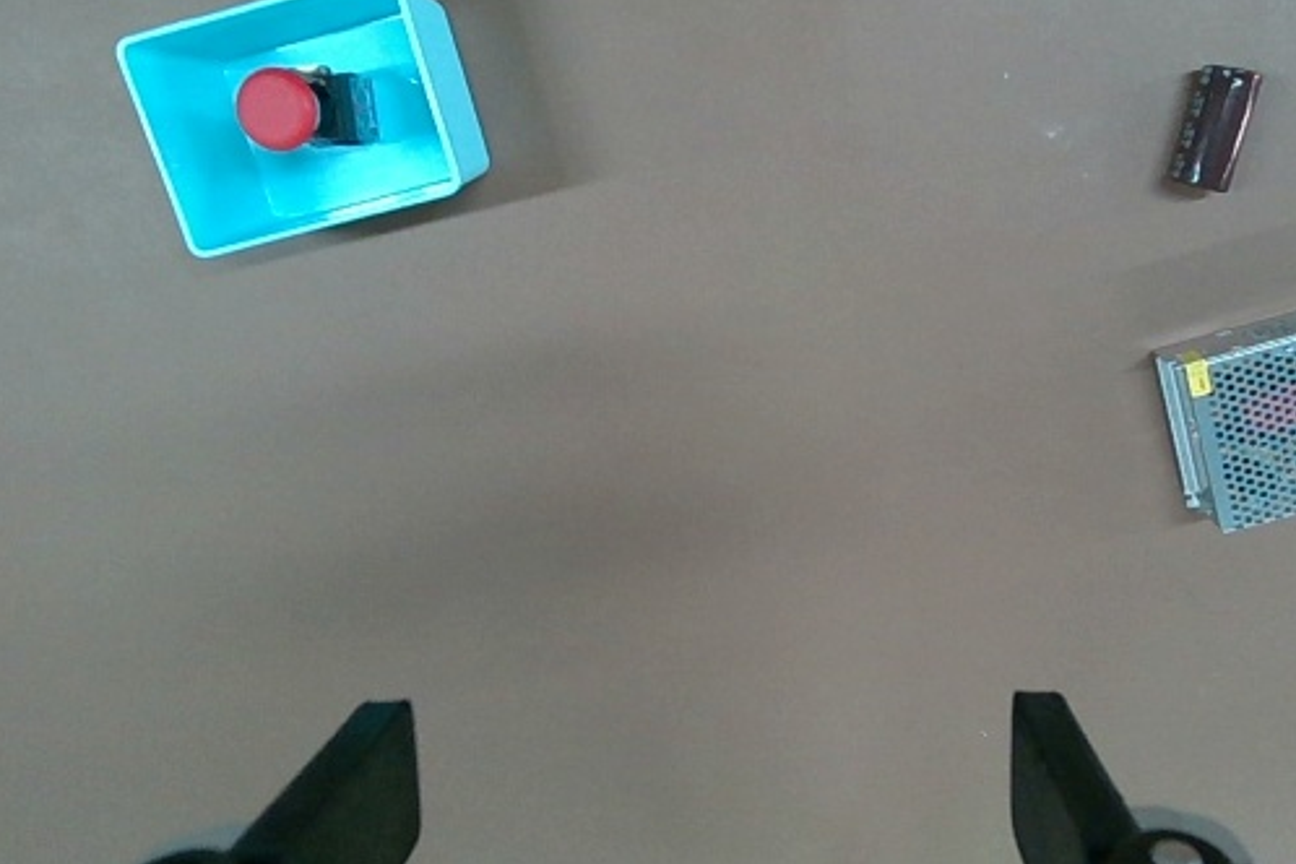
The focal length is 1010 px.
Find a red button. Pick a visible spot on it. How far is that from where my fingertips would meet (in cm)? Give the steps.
Where the fingertips would meet: at (720, 720), depth ≈ 16.4 cm
Red button: at (274, 100), depth ≈ 46.8 cm
Forward = object depth - fingertip depth = 46.8 - 16.4 = 30.4 cm
Right of the fingertips ≈ -22.7 cm
Down from the fingertips ≈ -17.4 cm
Total distance = √(forward² + right² + down²) = √(30.4² + (-22.7)² + (-17.4)²) = 41.7 cm
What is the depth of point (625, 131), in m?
0.543
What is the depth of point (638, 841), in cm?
64.0
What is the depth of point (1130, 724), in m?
0.608
